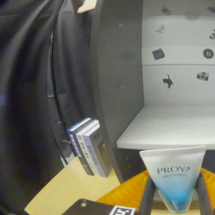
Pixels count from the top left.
**Question:** What is the depth value of the cosmetic tube @ (174, 174)? (in millimetres)
**Answer:** 102 millimeters.

**Question:** How far away from the viewer does point (85, 171) sit? (in millimetres)
**Answer:** 642 millimeters.

**Question:** Looking at this photo, is point (161, 46) or point (106, 103) farther from where the picture was taken?
**Answer:** Point (161, 46).

**Question:** Depth of point (204, 89) from the viewer? (in millimetres)
**Answer:** 442 millimeters.

**Question:** what depth is point (100, 156) at
(in millimetres)
**Answer:** 592 millimeters.

**Question:** Farther one, point (153, 105) or point (57, 107)?
**Answer:** Point (57, 107).

**Question:** What's the 3D distance the cosmetic tube @ (174, 174) to point (100, 156)? (in millimetres)
**Answer:** 525 millimeters.

**Question:** Distance between point (57, 107) and point (85, 171) please
(in millimetres)
**Answer:** 489 millimeters.

